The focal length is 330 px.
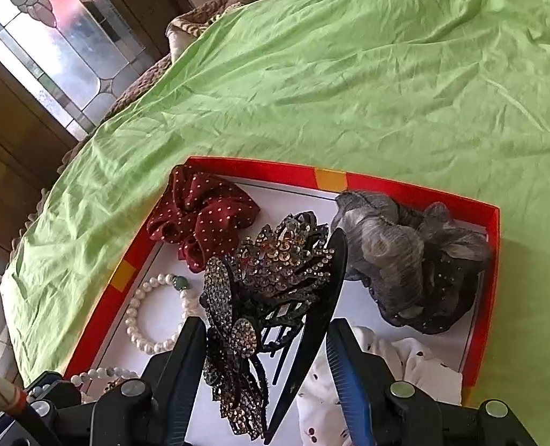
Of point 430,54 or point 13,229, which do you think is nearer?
point 430,54

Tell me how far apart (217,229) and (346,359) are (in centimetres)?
16.9

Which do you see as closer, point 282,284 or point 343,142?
point 282,284

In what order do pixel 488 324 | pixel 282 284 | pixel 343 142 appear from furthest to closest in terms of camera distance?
pixel 343 142
pixel 488 324
pixel 282 284

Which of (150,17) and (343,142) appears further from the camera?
(150,17)

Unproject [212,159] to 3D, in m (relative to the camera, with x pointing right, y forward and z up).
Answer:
(-0.056, 0.286, 0.057)

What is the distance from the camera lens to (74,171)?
0.438 meters

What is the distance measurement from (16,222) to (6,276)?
0.414 meters

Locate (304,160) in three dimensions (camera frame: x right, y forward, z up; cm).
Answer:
(2.6, 28.7, 5.5)

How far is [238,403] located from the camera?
0.109m

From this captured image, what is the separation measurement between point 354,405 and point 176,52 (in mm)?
603

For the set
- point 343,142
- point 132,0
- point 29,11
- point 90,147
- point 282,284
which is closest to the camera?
point 282,284

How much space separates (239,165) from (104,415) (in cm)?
23.8

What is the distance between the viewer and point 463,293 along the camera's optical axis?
0.161m

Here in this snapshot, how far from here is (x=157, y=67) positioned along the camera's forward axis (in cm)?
60.4

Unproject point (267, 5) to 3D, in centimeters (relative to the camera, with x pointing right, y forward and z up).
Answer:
(-0.9, 44.9, 35.4)

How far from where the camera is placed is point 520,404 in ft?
0.425

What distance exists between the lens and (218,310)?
0.368ft

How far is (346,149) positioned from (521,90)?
207mm

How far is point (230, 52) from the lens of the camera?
1.487 ft

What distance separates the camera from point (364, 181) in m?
0.225

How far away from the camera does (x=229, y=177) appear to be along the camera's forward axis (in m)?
0.294

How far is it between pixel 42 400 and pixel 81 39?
3.322ft
